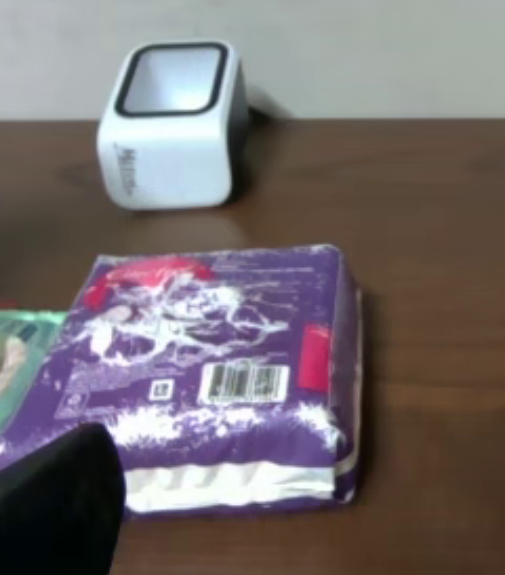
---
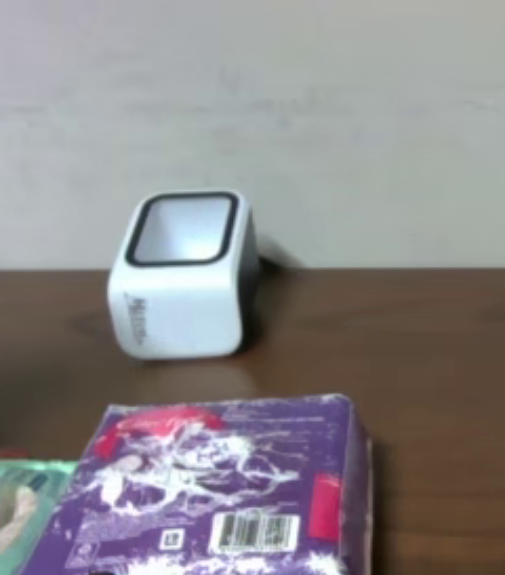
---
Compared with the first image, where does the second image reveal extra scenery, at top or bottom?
top

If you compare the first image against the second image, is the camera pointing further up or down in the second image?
up

